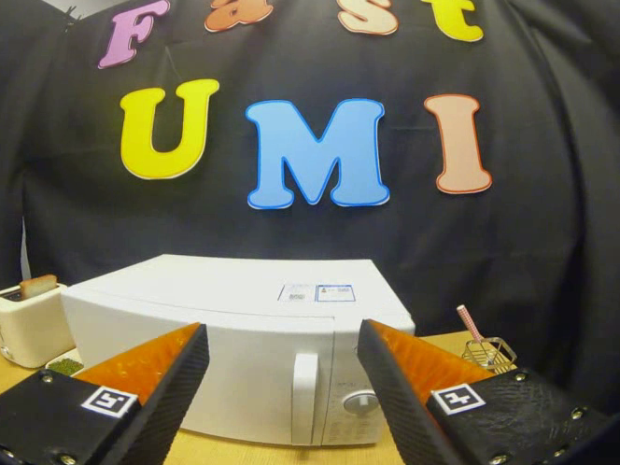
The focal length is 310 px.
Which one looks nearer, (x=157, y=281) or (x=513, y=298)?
(x=157, y=281)

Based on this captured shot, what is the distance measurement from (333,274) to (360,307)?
0.13 meters

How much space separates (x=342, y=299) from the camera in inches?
12.74

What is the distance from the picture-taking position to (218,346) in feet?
0.90

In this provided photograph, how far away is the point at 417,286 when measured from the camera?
69.5 cm

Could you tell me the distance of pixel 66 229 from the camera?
2.480 ft

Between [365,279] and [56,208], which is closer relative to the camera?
[365,279]

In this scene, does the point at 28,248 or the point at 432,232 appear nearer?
the point at 432,232

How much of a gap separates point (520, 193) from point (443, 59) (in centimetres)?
45.2

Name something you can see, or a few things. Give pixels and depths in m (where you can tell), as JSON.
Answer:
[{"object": "microwave", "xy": [240, 345], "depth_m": 0.274}, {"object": "cream toaster", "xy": [26, 322]}, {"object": "small wire basket", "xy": [489, 351]}, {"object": "round dial", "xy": [359, 401], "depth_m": 0.264}, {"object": "door handle", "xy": [304, 397]}]

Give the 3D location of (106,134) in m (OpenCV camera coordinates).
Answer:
(-0.606, -0.325, 0.725)

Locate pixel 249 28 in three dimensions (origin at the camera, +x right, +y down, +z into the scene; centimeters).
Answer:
(-16.2, -66.8, 67.9)

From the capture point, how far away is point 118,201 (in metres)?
0.74

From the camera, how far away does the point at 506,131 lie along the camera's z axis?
2.046 feet

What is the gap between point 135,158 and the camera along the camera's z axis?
727mm

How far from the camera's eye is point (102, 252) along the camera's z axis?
0.76 meters

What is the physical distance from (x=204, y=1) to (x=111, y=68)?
40.9 cm

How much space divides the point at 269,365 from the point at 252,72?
2.504 ft
